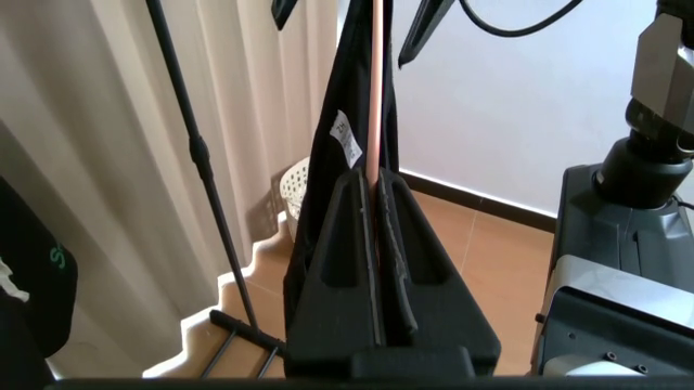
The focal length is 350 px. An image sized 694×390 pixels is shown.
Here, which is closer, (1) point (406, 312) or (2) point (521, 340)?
(1) point (406, 312)

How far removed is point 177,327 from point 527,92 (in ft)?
4.706

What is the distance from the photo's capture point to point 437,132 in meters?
1.516

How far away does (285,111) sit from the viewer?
1254 mm

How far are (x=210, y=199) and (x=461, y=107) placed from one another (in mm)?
1056

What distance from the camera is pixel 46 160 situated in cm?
61.6

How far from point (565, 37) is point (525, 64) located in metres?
0.134

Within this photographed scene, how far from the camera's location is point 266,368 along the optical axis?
112.7 centimetres

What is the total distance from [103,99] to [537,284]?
4.931 ft

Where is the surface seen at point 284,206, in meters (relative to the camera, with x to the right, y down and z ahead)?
(-0.234, 0.049, 1.428)

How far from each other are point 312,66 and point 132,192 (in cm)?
76.3

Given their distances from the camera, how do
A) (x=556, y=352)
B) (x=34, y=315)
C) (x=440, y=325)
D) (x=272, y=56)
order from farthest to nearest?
(x=272, y=56) → (x=34, y=315) → (x=556, y=352) → (x=440, y=325)

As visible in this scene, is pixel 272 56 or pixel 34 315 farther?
pixel 272 56

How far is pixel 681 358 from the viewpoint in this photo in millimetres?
344

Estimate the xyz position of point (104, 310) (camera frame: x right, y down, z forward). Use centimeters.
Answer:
(-57.4, 28.1, 84.7)

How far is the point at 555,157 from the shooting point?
4.421ft

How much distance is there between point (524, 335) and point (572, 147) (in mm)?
703

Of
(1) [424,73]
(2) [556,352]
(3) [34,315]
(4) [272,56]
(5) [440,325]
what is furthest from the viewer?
(1) [424,73]

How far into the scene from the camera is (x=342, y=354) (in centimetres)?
6.9

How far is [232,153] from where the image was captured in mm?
1109

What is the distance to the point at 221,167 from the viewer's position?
42.22 inches

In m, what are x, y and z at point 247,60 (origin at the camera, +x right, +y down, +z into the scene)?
(-0.270, -0.383, 1.007)

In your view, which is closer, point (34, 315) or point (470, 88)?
point (34, 315)
